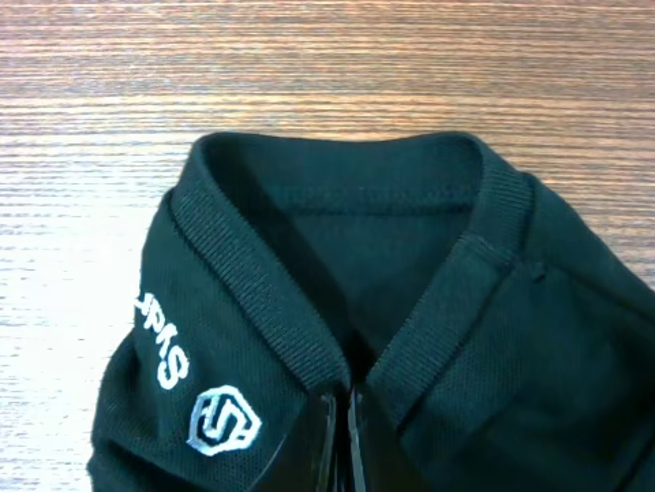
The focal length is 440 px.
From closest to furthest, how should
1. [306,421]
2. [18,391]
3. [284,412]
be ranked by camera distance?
[306,421]
[284,412]
[18,391]

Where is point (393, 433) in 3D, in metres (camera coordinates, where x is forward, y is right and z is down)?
(0.069, 0.011, 0.030)

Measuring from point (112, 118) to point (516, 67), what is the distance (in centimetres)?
12.9

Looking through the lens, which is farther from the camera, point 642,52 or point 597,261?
point 642,52

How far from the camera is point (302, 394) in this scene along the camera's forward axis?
0.103 meters

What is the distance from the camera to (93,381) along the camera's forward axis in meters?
0.124

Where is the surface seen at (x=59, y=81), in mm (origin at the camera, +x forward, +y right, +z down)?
(148, -88, -54)

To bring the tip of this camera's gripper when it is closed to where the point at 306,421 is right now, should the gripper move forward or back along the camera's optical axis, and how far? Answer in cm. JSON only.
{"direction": "back", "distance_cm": 2.1}

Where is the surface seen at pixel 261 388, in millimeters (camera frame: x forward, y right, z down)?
(105, -15, 34)

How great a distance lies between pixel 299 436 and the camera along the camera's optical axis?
6.9 cm

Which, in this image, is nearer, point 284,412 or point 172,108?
point 284,412

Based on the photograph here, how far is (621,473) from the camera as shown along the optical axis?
10.6 cm

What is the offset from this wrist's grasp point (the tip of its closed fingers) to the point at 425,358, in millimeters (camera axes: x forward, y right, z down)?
(13, 21, -6)

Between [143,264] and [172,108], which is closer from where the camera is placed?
[143,264]

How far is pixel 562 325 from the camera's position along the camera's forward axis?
0.111 meters

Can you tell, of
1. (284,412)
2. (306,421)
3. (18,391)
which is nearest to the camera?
(306,421)

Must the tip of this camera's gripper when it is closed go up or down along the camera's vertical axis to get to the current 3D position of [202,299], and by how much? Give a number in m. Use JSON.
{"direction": "up", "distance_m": 0.020}

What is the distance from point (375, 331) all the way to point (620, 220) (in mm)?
77

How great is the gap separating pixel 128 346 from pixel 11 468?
0.045 meters

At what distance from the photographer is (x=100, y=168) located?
5.50 inches

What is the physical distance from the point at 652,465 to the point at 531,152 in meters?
0.088

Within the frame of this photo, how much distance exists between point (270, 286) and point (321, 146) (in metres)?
0.045

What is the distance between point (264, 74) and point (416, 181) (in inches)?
2.41

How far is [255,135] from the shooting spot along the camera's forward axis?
5.08 inches

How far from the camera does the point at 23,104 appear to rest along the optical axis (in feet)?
0.483

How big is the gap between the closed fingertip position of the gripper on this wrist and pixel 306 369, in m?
0.012

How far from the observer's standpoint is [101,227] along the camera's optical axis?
135 millimetres
